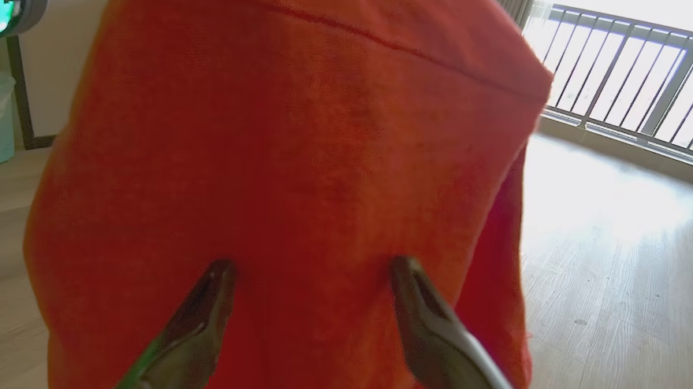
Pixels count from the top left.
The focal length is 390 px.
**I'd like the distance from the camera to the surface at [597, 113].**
From the viewpoint of this photo, the surface at [597, 113] is 121.3 in away.

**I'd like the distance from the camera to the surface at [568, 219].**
From the viewpoint of this photo, the surface at [568, 219] is 64.1 in away.

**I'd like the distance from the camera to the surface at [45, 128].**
From the viewpoint of this photo, the surface at [45, 128] is 46.3 in away.

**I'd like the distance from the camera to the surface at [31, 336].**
From the viewpoint of this photo, the surface at [31, 336] is 24.0 in away.

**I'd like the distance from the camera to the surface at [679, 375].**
From the viewpoint of this photo, the surface at [679, 375] is 36.6 in away.

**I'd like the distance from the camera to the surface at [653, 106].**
From the viewpoint of this photo, the surface at [653, 106] is 113.8 in away.

